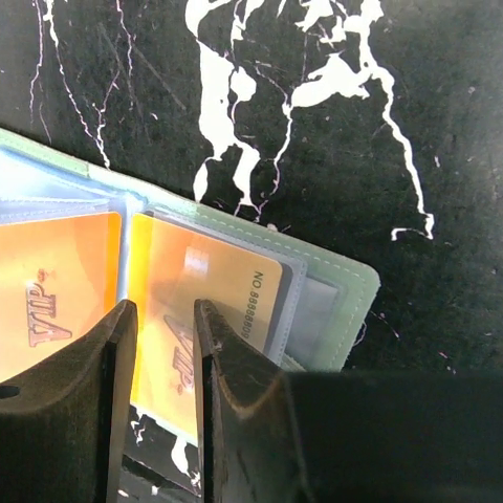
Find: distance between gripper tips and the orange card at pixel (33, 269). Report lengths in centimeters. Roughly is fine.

4 centimeters

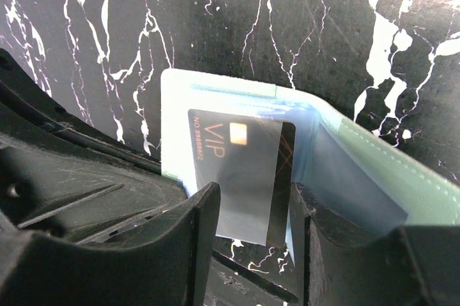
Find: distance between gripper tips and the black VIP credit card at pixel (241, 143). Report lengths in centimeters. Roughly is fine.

3 centimeters

